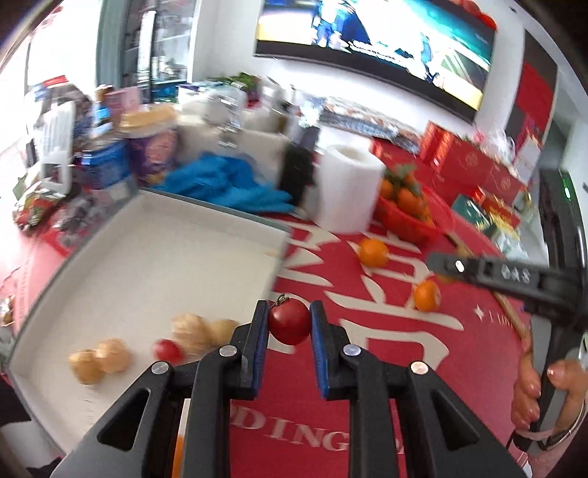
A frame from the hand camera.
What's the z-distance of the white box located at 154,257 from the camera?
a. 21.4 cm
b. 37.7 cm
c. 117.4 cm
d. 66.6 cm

a

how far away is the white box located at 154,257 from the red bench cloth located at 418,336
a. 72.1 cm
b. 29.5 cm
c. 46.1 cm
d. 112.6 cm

b

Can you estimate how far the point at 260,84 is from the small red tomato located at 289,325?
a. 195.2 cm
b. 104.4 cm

a

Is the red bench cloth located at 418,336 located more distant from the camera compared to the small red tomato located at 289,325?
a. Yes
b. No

a

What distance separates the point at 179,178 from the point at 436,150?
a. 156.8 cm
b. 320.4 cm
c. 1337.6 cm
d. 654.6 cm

a

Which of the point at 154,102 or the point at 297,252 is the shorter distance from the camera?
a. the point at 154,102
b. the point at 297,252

b

